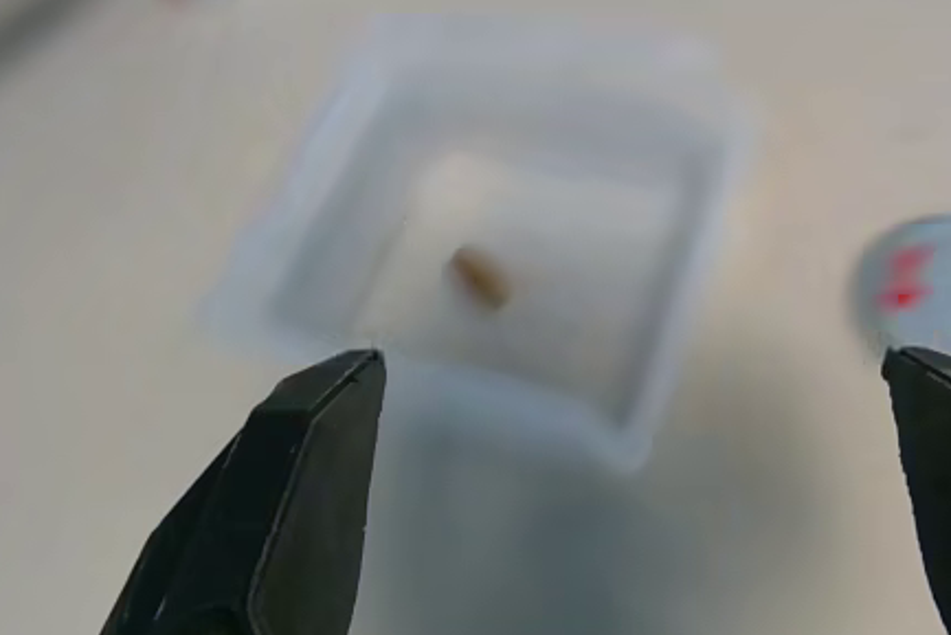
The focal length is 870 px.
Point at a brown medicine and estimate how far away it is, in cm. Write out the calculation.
Location: (482, 275)
Endpoints: (456, 251), (505, 300)
Span in the image = sqrt((505 - 456)^2 + (300 - 251)^2) = 69 px
Physical span ≈ 1.6 cm
Depth = focal length * physical span / span in the image = 870 * 1.6 / 69 = 20.2 cm
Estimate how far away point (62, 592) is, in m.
0.179
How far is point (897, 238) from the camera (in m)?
0.177
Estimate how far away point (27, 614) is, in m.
0.178
